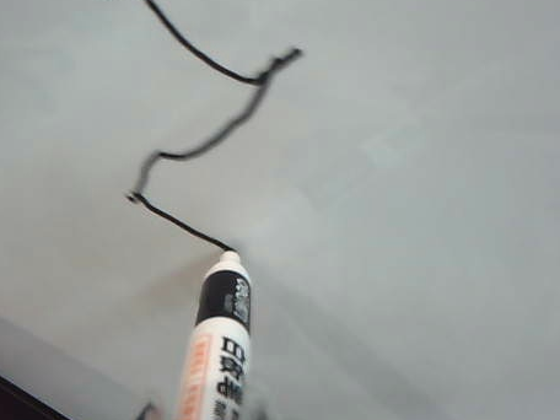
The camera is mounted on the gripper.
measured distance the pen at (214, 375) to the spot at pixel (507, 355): 9.5 cm
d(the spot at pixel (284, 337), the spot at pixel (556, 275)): 9.5 cm
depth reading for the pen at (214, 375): 10.8 cm
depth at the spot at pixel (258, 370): 22.1 cm
